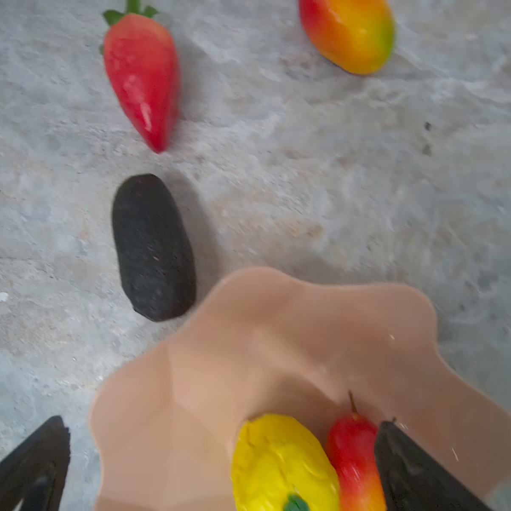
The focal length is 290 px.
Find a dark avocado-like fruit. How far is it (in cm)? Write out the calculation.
Location: (155, 254)
Opposite edges: (141, 174), (165, 319)
Apparent size = sqrt((165 - 141)^2 + (319 - 174)^2) = 147 px
Physical size: about 8.9 cm
Depth = focal length * physical size / apparent size = 290 * 8.9 / 147 = 17.6 cm
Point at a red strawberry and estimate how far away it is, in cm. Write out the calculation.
Location: (141, 61)
Opposite edges: (112, 86), (178, 64)
Apparent size = sqrt((178 - 112)^2 + (86 - 64)^2) = 70 px
Physical size: about 4.4 cm
Depth = focal length * physical size / apparent size = 290 * 4.4 / 70 = 18.2 cm
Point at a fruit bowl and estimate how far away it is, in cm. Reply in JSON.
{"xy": [280, 343], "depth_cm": 19.8}
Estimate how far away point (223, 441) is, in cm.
20.6
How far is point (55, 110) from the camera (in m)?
0.220
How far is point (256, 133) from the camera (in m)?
0.226
